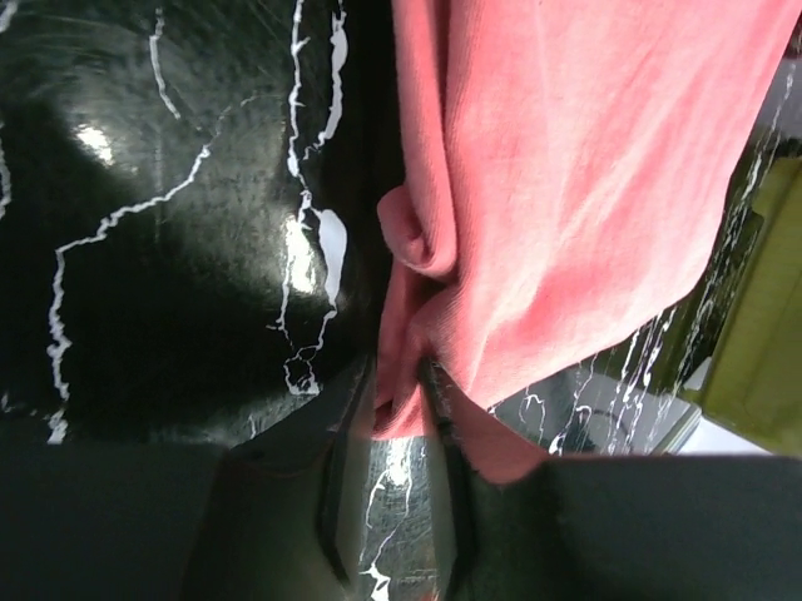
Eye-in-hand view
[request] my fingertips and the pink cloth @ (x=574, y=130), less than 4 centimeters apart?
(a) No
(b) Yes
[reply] a
